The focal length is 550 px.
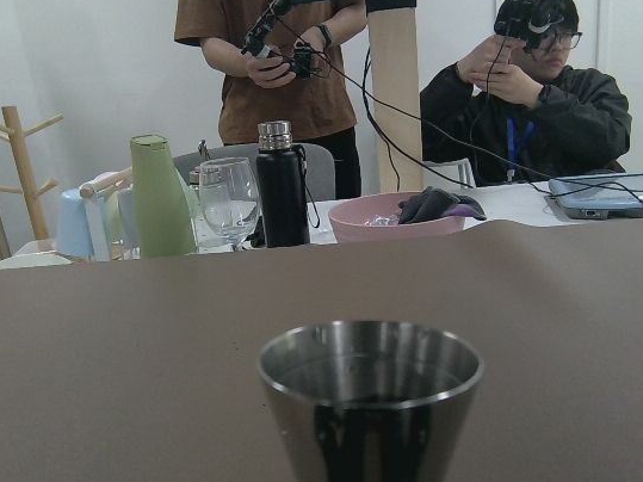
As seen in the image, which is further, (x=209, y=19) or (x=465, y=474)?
(x=209, y=19)

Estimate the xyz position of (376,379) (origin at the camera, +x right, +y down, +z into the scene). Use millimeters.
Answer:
(13, 34, 133)

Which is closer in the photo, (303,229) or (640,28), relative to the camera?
(303,229)

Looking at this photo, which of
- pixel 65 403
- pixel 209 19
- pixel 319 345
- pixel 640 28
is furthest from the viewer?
pixel 640 28

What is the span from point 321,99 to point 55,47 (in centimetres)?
147.4

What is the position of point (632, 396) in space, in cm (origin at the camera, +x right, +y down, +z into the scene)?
(17.2, 8.6, 30.3)

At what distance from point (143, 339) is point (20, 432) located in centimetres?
12.1

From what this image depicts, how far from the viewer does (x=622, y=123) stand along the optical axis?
135.0cm

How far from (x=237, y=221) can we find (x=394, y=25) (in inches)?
24.66

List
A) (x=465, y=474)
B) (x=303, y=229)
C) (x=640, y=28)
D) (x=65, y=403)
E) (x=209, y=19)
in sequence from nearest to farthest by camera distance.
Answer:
(x=465, y=474), (x=65, y=403), (x=303, y=229), (x=209, y=19), (x=640, y=28)

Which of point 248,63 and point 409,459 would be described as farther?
point 248,63

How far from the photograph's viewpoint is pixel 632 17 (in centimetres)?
233.8

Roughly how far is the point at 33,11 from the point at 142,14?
0.460 metres

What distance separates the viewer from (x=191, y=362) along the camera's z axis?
0.393 m

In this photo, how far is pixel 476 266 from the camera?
0.515 metres

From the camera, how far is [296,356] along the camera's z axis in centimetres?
13.2

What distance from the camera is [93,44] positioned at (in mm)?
2391

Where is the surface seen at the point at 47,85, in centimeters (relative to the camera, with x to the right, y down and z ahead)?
(-120.2, -68.2, 244.8)

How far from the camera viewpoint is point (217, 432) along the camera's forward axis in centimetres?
31.1

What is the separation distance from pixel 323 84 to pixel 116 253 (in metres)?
0.933

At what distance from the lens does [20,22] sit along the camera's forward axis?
93.23 inches

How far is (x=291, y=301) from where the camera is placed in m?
0.483

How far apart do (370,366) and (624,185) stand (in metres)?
1.058
